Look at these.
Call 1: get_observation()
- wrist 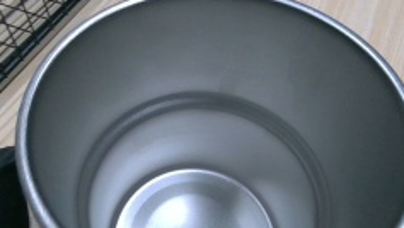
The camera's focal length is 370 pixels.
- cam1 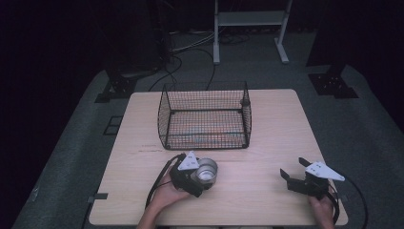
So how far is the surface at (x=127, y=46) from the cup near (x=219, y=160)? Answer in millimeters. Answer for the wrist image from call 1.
My estimate is 53 mm.
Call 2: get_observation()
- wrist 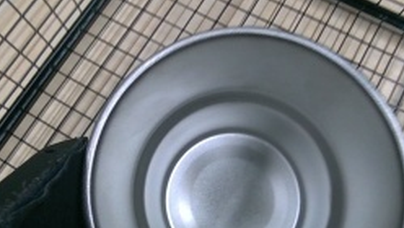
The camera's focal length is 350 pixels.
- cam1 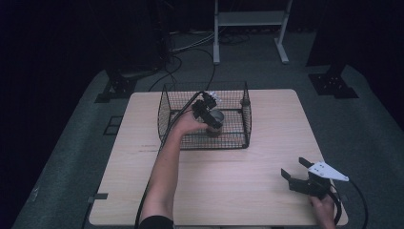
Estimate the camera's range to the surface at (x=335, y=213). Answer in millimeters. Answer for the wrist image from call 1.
Approximately 96 mm.
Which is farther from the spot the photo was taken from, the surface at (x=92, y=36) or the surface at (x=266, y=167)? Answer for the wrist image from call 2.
The surface at (x=92, y=36).
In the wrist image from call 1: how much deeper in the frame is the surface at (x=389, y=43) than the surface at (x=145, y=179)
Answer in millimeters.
89 mm.
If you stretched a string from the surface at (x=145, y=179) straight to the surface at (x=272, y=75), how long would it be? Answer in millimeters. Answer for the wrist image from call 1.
approx 56 mm
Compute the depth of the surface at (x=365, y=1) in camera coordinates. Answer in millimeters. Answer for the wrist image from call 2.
Maybe 194 mm.
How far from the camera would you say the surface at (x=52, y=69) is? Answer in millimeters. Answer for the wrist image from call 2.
Depth: 195 mm.
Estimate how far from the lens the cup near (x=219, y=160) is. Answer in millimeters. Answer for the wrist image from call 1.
I'd estimate 130 mm.
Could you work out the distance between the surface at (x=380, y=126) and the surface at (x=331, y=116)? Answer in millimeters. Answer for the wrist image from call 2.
roughly 11 mm
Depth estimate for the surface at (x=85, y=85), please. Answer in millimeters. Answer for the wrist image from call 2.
194 mm, roughly.
